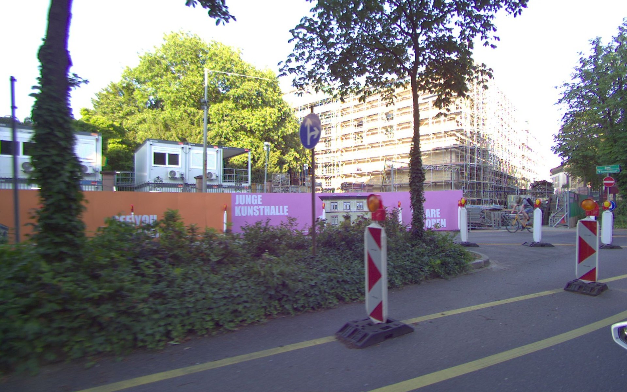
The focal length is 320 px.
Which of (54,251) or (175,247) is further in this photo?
(175,247)

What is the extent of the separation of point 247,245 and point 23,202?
9.67 meters

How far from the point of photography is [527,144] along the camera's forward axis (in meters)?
74.4

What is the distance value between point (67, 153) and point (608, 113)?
2947cm

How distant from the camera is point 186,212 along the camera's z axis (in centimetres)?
1351

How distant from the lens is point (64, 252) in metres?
3.49

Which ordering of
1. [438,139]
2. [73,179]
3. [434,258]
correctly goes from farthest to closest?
[438,139] > [434,258] > [73,179]

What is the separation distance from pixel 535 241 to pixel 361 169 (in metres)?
37.7

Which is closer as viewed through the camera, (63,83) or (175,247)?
(63,83)

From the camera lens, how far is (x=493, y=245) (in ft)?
34.0

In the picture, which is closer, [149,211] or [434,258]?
[434,258]

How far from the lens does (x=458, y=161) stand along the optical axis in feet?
128

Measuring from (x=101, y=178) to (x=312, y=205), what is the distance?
12625mm

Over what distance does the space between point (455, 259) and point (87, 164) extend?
20667mm

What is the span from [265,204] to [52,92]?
11498 mm

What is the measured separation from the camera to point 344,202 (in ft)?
52.6

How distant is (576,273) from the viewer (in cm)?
570

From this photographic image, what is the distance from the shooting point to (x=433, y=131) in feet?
135

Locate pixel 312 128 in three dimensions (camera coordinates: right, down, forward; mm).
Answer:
(-58, -1116, 5335)

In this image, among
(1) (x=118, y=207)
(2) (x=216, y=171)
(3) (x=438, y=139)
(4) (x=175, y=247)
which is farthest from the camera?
(3) (x=438, y=139)

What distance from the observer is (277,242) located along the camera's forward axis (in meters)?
6.19

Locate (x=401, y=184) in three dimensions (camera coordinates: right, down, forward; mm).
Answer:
(12133, -1889, 45430)

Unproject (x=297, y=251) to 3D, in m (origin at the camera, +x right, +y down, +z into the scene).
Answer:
(-0.32, 0.92, 5.80)
